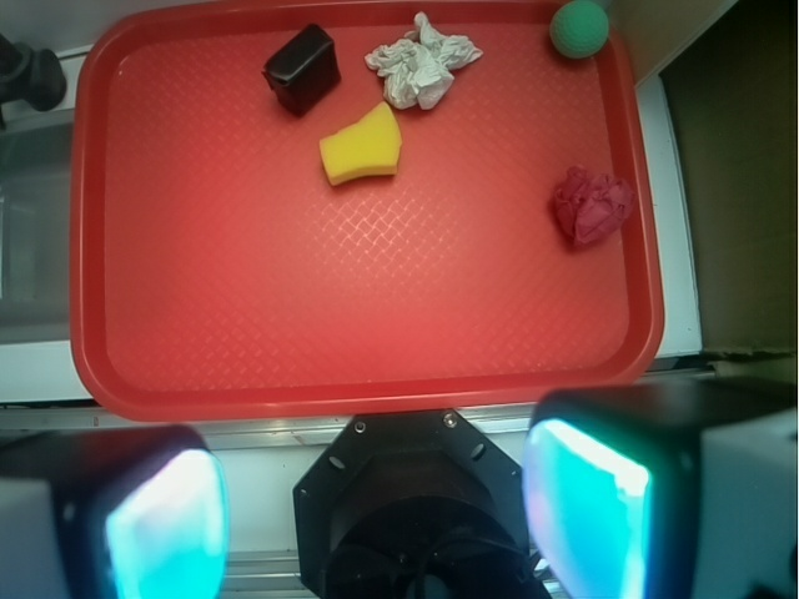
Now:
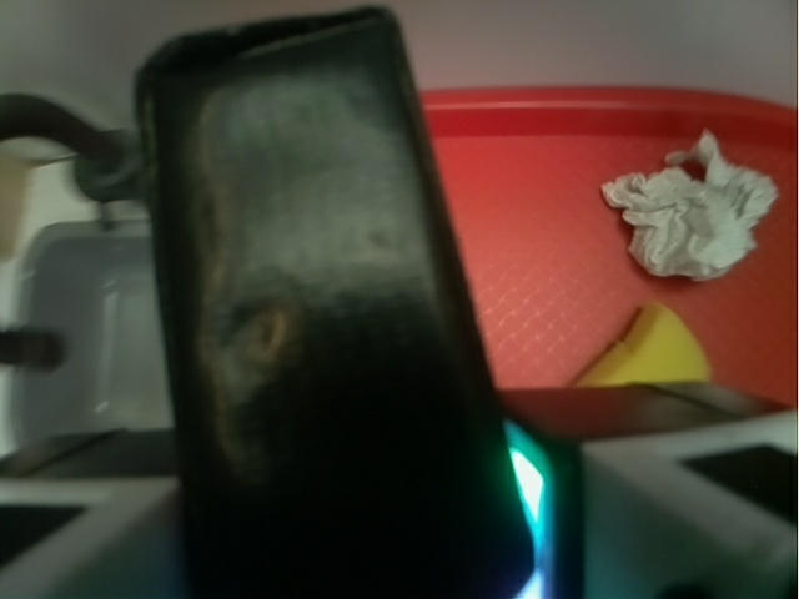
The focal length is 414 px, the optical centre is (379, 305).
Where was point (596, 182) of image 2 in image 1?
[362, 56]
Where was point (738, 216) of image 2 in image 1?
[437, 56]
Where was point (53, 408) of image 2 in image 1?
out of view
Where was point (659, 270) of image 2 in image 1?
[399, 102]
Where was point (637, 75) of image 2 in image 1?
out of view
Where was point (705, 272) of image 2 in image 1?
[417, 92]
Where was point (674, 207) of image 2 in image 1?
[402, 60]
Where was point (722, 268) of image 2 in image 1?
[426, 89]
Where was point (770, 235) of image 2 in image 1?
[478, 80]
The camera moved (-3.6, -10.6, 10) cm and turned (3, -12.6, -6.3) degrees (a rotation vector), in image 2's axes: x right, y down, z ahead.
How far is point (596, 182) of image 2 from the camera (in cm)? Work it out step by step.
Same point in image 1: (362, 56)
Lens distortion: small
Corrected for the turn = (362, 56) rotated by (-3, 12.6, 6.3) degrees = (479, 84)
Disparity in x = 479 − 596 = -117 px
Pixels from centre = 479 − 379 = 100 px
Depth = (focal length × move right − pixels from centre × move ahead) / disparity = (414 × (-3.6) − 100 × 10) / (-117) = (-1490.4 − 1000) / (-117) = -2490.4 / (-117) = 21.3 cm
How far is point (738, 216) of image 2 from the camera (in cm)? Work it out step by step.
Same point in image 1: (437, 56)
Lens distortion: too large to triangulate
Depth ≈ 15.9 cm
